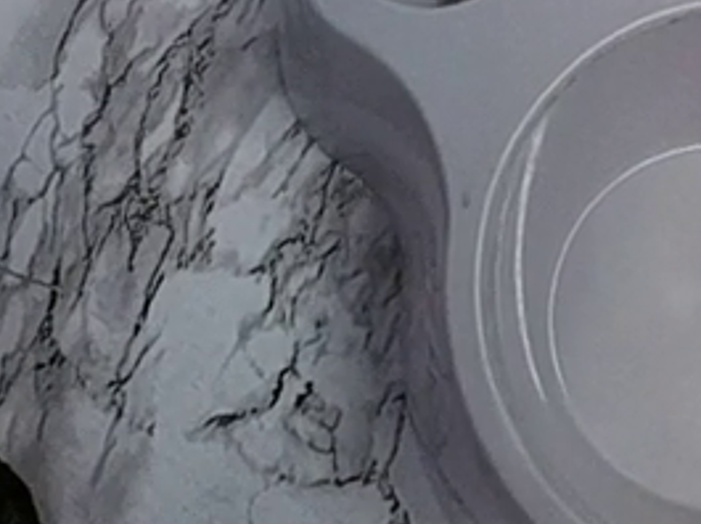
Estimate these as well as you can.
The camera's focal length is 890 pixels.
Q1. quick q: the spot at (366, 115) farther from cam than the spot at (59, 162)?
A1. No

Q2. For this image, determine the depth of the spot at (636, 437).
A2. 20.2 cm

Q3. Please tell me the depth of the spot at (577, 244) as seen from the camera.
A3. 21.3 cm

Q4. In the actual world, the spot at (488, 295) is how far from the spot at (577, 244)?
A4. 5.6 cm

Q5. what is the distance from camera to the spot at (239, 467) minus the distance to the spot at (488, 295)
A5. 4.9 cm

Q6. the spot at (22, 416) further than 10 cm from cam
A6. Yes

